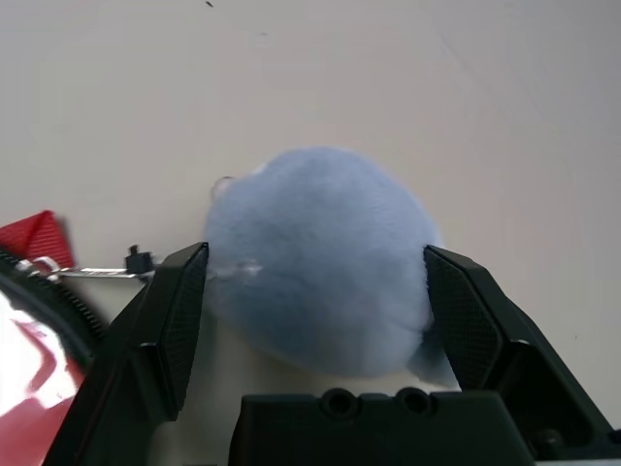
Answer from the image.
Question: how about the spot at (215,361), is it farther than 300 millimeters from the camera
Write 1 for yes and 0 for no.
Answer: 0

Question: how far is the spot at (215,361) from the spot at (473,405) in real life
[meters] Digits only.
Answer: 0.107

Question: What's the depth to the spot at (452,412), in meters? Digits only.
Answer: 0.061

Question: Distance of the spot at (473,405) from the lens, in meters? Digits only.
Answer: 0.062

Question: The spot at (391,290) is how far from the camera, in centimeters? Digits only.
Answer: 13.5

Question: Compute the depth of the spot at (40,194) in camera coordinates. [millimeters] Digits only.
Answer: 145

